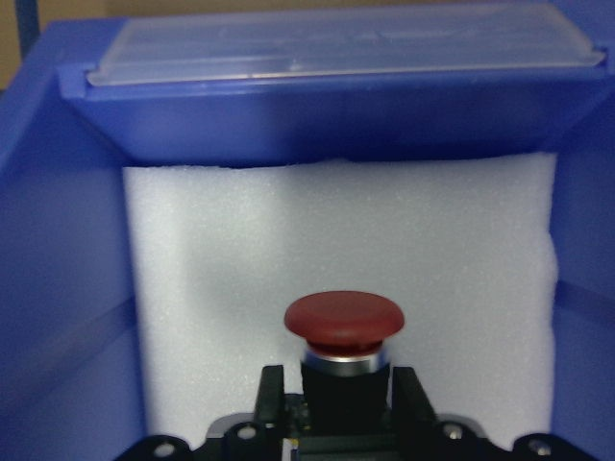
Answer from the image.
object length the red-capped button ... 4.0cm
